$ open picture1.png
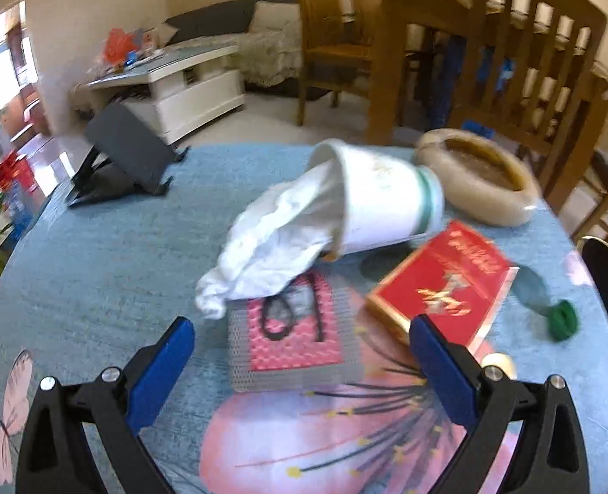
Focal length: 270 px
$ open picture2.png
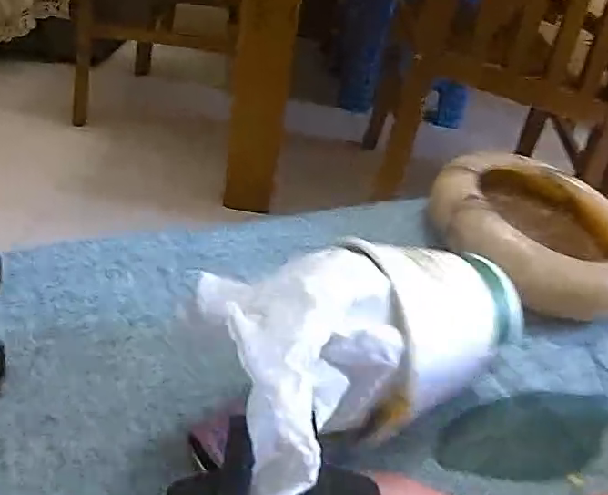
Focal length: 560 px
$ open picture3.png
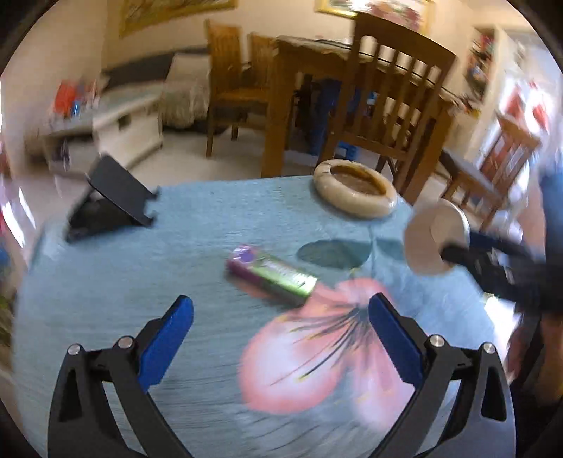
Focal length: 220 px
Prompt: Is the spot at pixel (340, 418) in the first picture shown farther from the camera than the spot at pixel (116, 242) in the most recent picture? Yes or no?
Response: No

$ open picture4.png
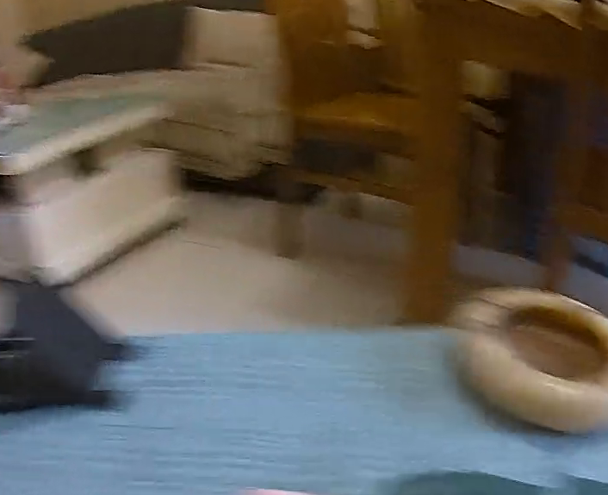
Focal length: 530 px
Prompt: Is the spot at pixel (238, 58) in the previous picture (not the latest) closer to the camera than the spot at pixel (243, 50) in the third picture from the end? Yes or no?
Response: No

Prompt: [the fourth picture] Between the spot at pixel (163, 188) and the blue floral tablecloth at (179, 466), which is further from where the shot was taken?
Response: The spot at pixel (163, 188)

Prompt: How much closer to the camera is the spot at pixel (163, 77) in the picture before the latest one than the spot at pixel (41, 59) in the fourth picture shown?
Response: 1387 millimetres

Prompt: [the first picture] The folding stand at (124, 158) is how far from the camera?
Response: 176 millimetres

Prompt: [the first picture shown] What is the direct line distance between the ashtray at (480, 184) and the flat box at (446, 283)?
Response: 102 millimetres

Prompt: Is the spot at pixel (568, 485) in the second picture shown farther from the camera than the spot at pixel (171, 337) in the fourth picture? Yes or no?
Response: No

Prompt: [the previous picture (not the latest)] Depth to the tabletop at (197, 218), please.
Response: 239 millimetres

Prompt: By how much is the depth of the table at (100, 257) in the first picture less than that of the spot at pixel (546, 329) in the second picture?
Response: 101 millimetres

